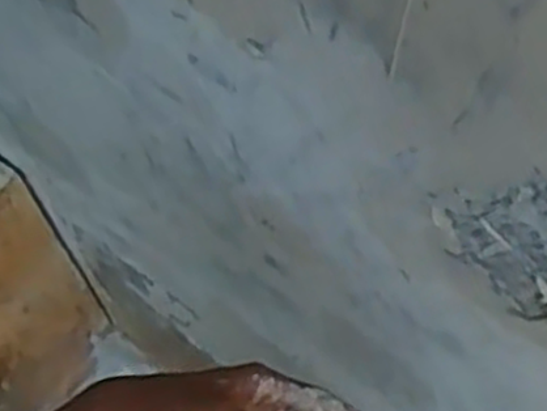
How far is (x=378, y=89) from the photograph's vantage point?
541mm

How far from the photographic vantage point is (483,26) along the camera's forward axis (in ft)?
1.462

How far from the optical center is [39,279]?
139.2 centimetres

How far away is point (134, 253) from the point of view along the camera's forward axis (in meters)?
1.187

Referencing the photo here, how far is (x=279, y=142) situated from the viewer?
2.244ft

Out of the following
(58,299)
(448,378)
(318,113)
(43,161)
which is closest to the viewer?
(318,113)

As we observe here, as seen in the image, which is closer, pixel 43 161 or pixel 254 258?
pixel 254 258

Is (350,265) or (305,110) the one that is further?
(350,265)

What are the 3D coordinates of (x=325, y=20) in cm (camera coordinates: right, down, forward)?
(2.8, -10.0, 52.6)

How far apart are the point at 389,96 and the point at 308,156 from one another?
142 mm

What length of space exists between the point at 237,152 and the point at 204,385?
242 mm

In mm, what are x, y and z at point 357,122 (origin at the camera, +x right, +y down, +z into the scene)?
(51, -50, 589)

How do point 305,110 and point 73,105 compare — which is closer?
point 305,110

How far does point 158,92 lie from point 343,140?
0.630ft

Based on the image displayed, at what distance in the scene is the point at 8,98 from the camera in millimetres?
1025

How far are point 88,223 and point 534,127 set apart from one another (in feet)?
2.718

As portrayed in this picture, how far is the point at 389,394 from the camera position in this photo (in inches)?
37.72

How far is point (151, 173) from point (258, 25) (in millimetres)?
374

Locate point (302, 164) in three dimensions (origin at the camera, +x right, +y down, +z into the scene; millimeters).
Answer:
(21, -29, 690)

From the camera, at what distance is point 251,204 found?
0.815 metres

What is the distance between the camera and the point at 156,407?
0.542 m

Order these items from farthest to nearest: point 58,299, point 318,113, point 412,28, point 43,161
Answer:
point 58,299
point 43,161
point 318,113
point 412,28

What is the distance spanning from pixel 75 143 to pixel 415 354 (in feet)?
1.398
